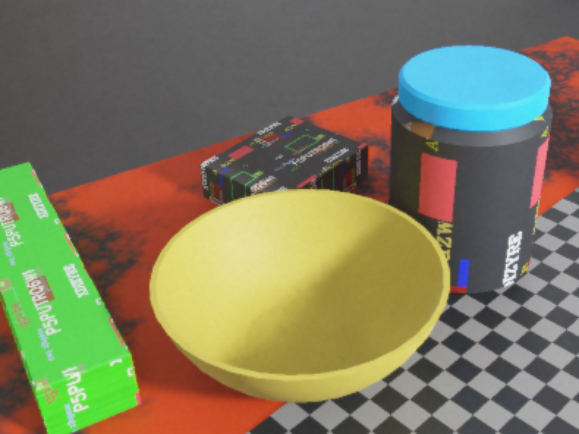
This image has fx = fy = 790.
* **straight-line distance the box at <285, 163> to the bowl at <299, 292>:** 107 millimeters
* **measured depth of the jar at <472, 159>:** 386 millimeters
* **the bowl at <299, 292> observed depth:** 443 millimeters
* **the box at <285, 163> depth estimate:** 517 millimeters
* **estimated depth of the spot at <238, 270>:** 440 millimeters
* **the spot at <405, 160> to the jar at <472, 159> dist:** 39 millimeters
